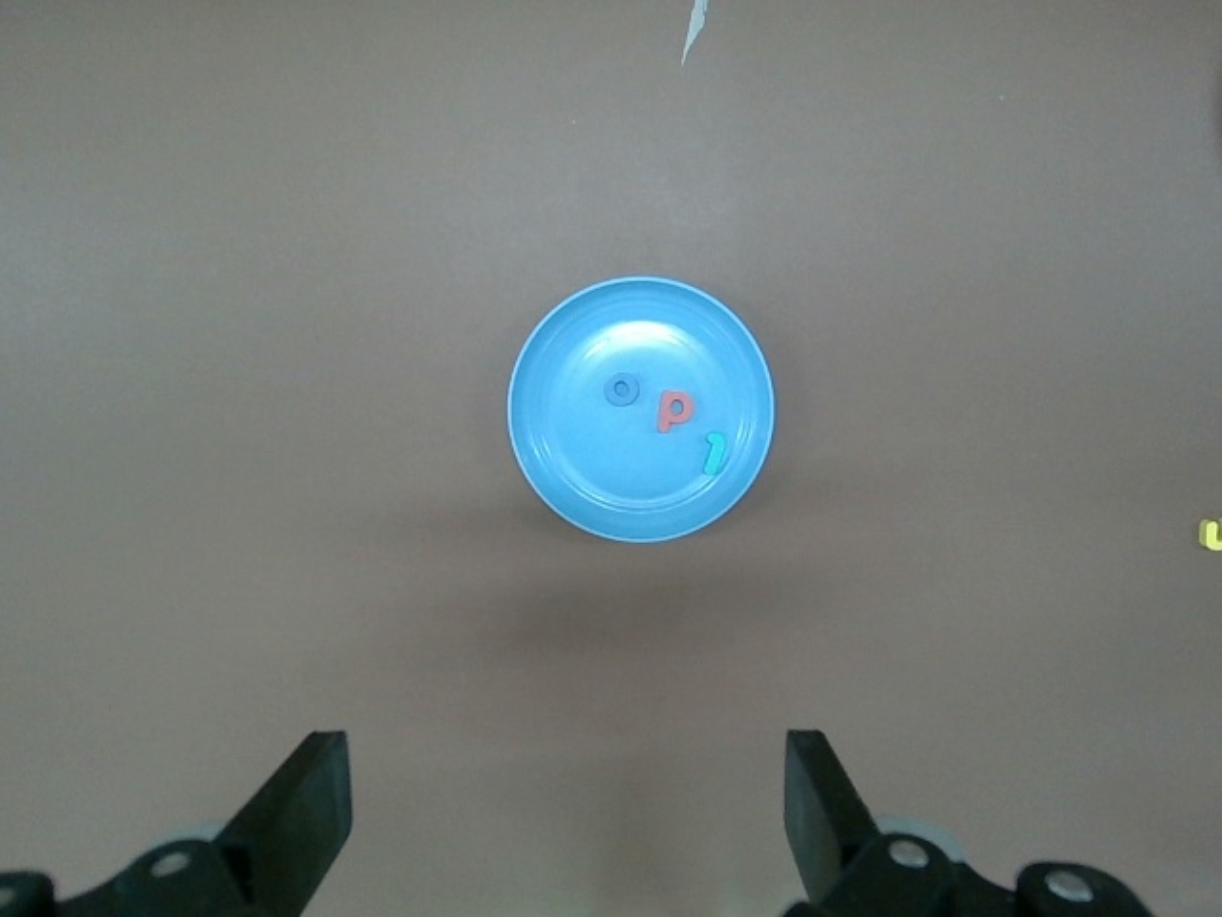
> is the blue plate over 8 cm wide
yes
> Depth estimate for the blue plate, please.
approximately 56.2 cm
